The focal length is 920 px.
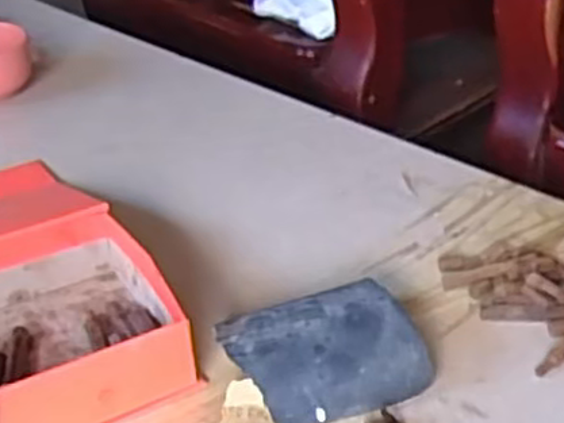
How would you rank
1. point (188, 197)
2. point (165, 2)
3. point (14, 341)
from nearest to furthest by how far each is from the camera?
point (14, 341), point (188, 197), point (165, 2)

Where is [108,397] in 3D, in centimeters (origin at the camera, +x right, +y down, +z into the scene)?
(-10.1, 10.9, 53.9)

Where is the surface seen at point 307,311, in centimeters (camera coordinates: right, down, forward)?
(1.6, 6.3, 57.5)

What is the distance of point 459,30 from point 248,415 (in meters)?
1.13

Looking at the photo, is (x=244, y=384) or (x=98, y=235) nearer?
(x=244, y=384)

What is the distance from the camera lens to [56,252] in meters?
0.64

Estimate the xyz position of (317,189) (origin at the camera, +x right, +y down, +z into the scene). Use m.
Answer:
(0.029, -0.018, 0.768)

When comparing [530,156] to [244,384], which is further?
[530,156]

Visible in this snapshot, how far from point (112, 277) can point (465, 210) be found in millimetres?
281

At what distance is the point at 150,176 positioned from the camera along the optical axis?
79.3cm

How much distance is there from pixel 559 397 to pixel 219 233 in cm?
29.2

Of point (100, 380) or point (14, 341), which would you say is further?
point (14, 341)

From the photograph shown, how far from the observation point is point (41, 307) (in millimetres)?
645

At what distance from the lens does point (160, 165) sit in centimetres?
80.6

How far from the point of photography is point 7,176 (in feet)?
2.65

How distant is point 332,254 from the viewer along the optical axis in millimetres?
685

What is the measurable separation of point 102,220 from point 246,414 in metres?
0.18

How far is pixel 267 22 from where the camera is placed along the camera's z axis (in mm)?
1446

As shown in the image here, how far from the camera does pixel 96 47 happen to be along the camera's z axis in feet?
3.46

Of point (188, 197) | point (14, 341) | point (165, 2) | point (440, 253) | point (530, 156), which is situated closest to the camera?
point (14, 341)

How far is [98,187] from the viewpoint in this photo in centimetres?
77.8

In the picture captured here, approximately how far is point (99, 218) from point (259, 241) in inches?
4.94

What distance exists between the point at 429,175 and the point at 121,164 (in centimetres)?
26.6
